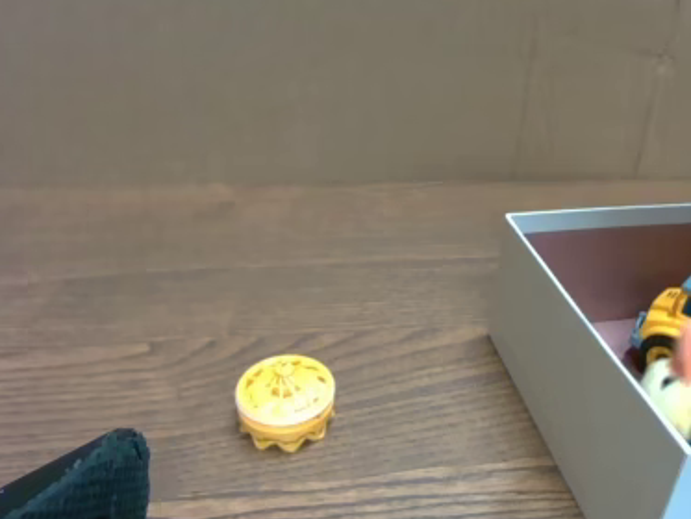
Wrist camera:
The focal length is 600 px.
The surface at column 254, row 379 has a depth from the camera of 333 mm.
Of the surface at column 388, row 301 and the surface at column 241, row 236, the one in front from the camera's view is the surface at column 388, row 301.
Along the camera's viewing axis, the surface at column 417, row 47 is 554 mm out.
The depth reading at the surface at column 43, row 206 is 575 mm.
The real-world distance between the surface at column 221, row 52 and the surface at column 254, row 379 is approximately 336 mm.
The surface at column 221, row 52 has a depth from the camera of 553 mm.
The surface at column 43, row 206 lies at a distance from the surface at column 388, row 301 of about 332 mm.
